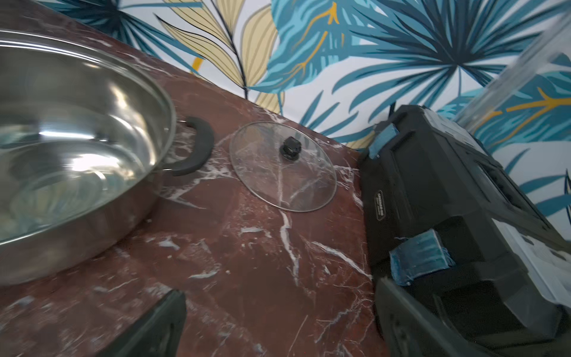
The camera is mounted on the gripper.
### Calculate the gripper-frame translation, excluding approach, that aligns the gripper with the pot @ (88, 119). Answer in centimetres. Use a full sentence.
Getting the TCP in line with the pot takes 27.1cm left and 2.8cm up.

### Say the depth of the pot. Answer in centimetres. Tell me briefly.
The depth of the pot is 27.9cm.

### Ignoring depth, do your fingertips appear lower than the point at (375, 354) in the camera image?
No.

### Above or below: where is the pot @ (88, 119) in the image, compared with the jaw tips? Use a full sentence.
In the image, the pot @ (88, 119) is above the jaw tips.

